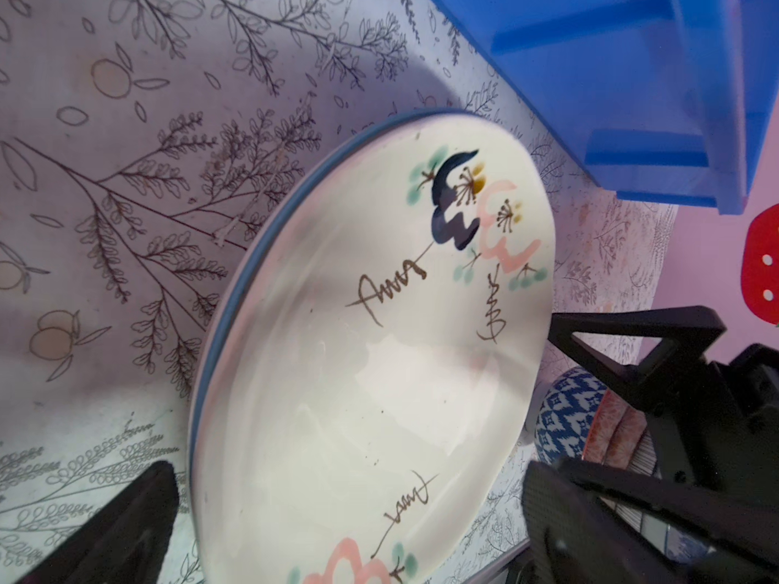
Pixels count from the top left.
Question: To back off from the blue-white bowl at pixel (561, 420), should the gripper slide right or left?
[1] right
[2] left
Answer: 2

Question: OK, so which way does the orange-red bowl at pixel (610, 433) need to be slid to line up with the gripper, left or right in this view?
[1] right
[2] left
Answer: 2

